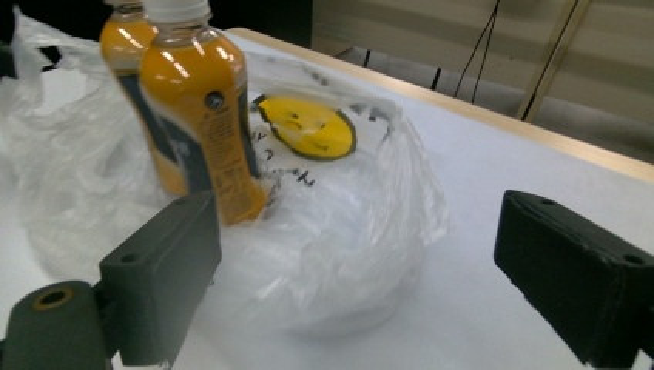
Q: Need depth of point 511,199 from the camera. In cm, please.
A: 9.1 centimeters
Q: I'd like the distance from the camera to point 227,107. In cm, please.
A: 18.7 centimeters
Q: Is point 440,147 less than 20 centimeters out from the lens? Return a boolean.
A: False
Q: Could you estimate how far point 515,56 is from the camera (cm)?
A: 128.3 centimeters
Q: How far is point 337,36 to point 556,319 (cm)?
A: 178.9 centimeters
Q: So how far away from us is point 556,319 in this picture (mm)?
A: 77 millimeters
